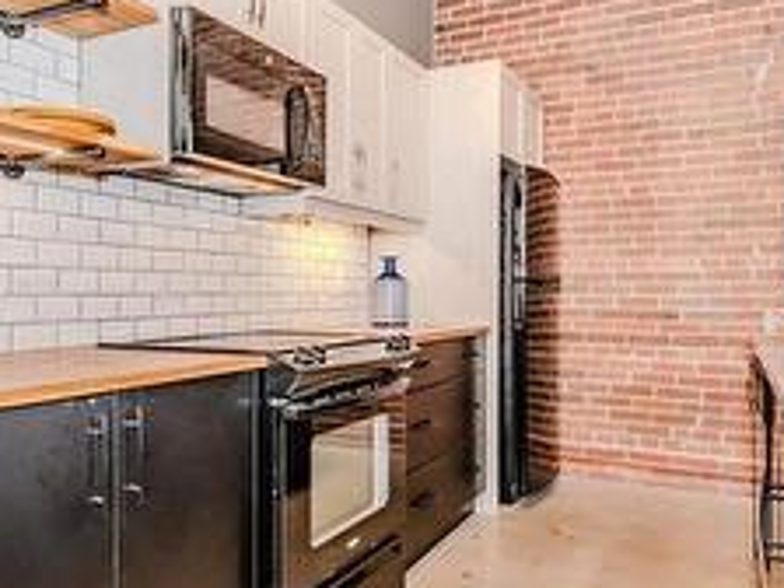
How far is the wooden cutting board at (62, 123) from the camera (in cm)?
184.8
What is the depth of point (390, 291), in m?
3.992
